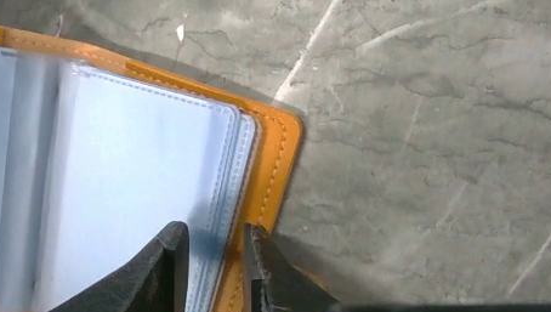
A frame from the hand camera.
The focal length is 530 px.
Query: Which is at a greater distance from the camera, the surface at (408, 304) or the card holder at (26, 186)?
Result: The card holder at (26, 186)
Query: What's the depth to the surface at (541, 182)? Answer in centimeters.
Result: 12.8 centimeters
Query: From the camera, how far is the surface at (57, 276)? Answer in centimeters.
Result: 17.4 centimeters
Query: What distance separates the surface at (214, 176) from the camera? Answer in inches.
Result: 6.0 inches
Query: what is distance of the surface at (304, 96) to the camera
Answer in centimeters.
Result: 14.6 centimeters
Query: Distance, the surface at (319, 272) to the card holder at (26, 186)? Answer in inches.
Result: 3.8 inches
